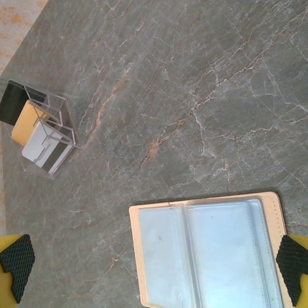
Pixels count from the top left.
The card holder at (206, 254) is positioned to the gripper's right.
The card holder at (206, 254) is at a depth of 8.3 inches.
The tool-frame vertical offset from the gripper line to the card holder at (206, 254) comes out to 3.8 inches down.
